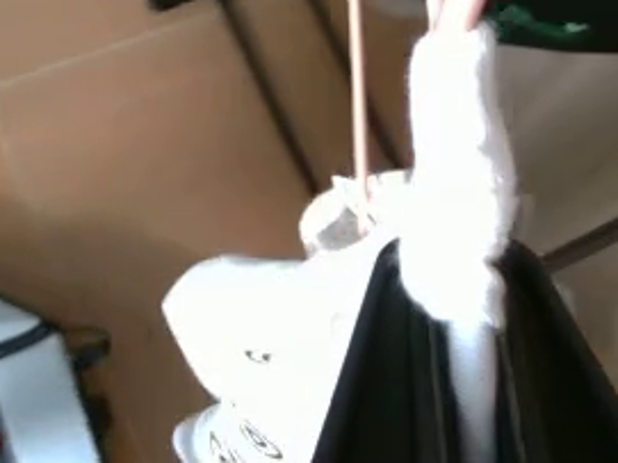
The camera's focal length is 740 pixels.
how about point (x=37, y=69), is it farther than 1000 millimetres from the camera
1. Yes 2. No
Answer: 1
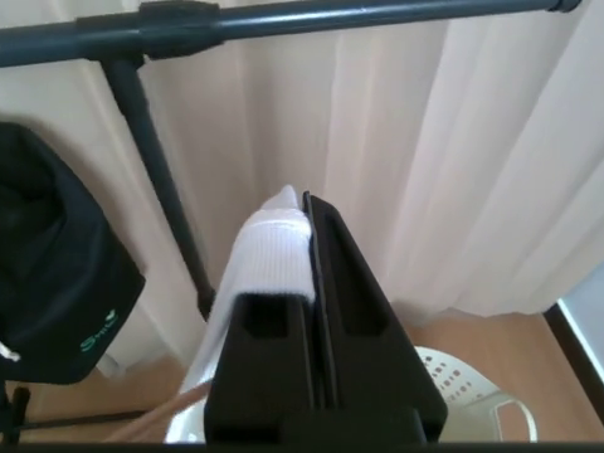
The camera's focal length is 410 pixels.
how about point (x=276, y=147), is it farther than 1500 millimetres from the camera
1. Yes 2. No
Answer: 2
